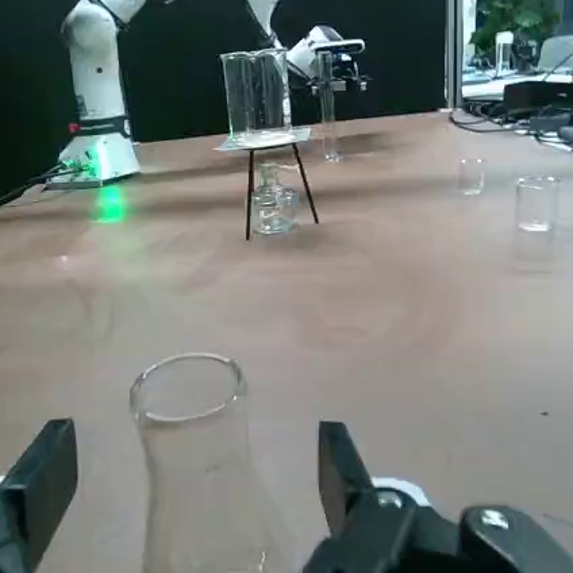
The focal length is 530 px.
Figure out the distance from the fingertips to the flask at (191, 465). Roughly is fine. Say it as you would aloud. four centimetres
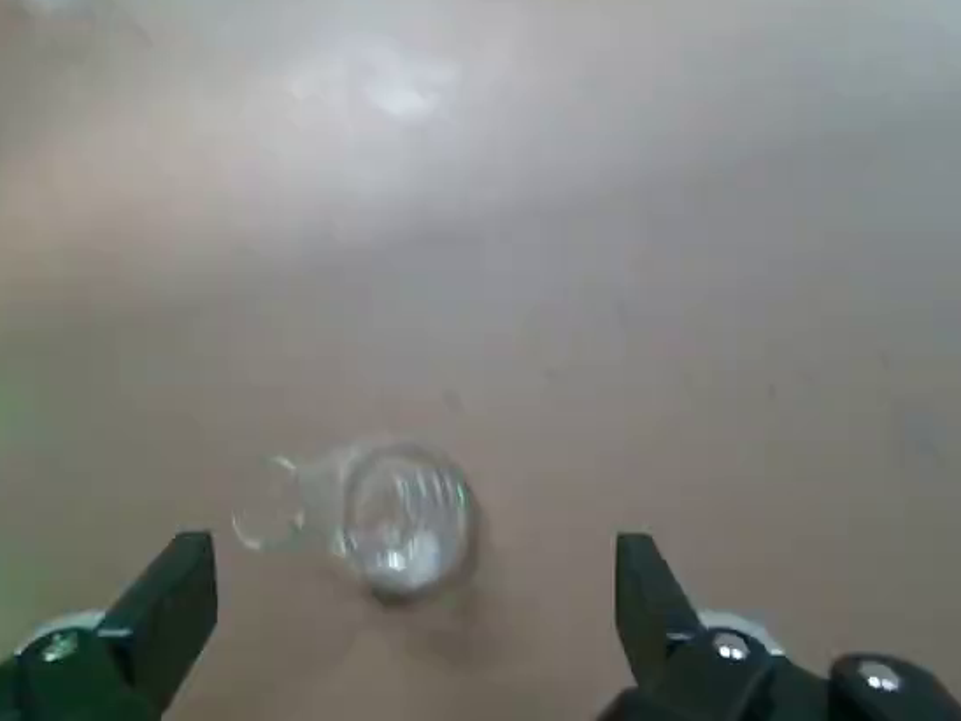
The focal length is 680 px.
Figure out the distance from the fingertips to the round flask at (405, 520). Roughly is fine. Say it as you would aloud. twenty-five centimetres
